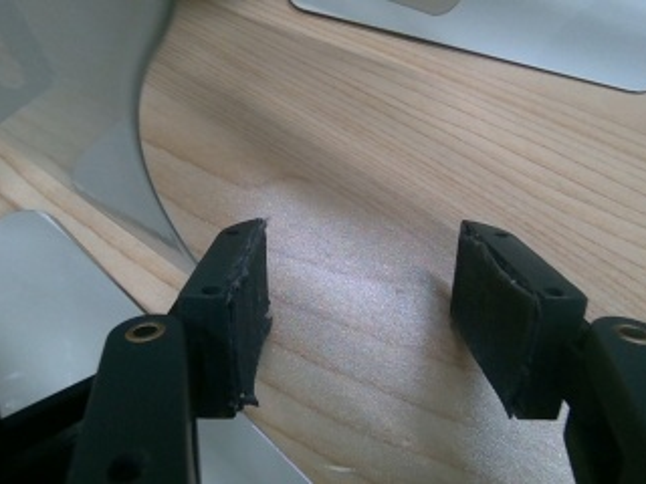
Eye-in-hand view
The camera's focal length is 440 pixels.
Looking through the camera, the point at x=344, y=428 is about 10 cm away.
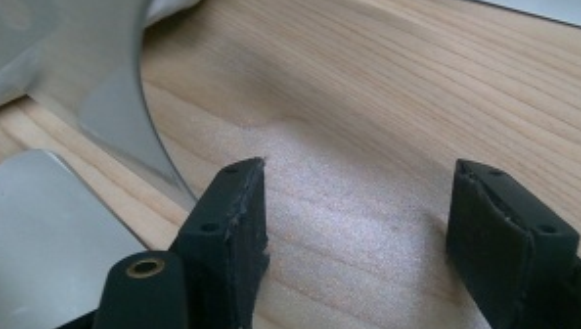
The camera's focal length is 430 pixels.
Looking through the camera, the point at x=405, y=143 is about 12 cm away.
